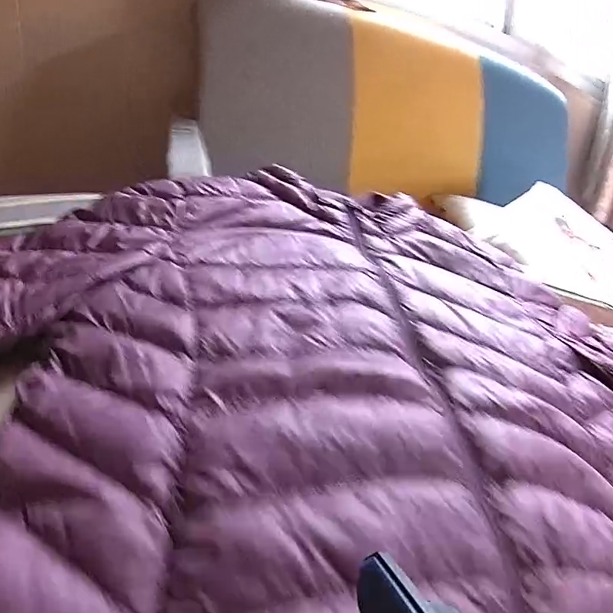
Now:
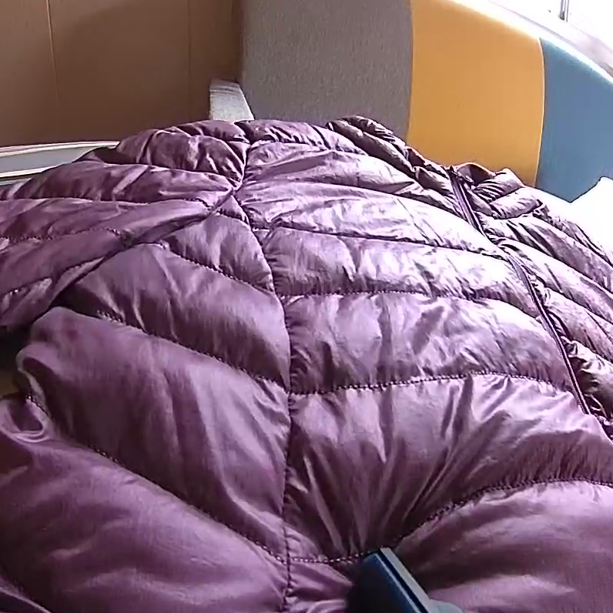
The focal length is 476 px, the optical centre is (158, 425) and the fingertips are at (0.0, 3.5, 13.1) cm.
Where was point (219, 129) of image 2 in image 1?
[162, 189]
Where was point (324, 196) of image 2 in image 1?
[234, 238]
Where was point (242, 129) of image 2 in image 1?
[179, 188]
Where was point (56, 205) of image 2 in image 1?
[51, 256]
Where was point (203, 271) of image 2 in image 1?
[146, 298]
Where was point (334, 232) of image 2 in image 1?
[237, 266]
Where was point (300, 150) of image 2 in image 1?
[221, 202]
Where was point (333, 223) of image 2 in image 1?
[237, 259]
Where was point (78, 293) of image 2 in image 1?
[74, 313]
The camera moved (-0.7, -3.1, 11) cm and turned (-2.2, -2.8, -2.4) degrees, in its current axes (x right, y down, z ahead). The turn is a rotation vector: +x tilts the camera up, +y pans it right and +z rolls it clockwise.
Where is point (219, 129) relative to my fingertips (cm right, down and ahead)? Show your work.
In image 1: (162, 189)
Lens distortion: too large to triangulate
Depth: about 25.9 cm
Right of the camera: about 3.9 cm
Down from the camera: about -18.8 cm
From the fingertips = (right, down, depth) - fingertips = (3.9, -18.8, 25.9) - (0.0, 3.5, 13.1) = (3.9, -22.3, 12.8) cm
Would the fingertips close on that exact spot? no
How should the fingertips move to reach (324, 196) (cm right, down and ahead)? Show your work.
In image 1: (234, 238)
Lens distortion: too large to triangulate
Depth: about 21.5 cm
Right of the camera: about 8.6 cm
Down from the camera: about -11.8 cm
From the fingertips = (right, down, depth) - fingertips = (8.6, -11.8, 21.5) - (0.0, 3.5, 13.1) = (8.6, -15.3, 8.4) cm
Would the fingertips close on that exact spot? no
